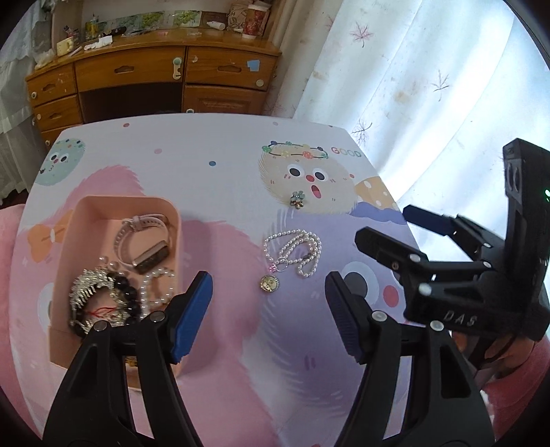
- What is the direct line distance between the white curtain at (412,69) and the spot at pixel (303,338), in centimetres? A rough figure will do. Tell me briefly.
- Somewhere around 47 centimetres.
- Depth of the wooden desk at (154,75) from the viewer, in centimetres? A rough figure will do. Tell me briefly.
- Looks like 59 centimetres.
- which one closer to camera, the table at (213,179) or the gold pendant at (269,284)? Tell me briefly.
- Closer: the gold pendant
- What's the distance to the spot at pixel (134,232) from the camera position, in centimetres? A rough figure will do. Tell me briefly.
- 20 centimetres or so.
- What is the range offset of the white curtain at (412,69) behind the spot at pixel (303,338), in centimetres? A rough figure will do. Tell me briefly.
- My estimate is 6 centimetres.
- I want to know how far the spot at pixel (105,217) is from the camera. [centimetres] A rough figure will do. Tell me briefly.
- 20 centimetres from the camera.
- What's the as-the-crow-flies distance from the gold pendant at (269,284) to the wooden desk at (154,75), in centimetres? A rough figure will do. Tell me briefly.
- Approximately 84 centimetres.
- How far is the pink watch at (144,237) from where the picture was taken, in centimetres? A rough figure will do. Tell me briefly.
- Its depth is about 21 centimetres.
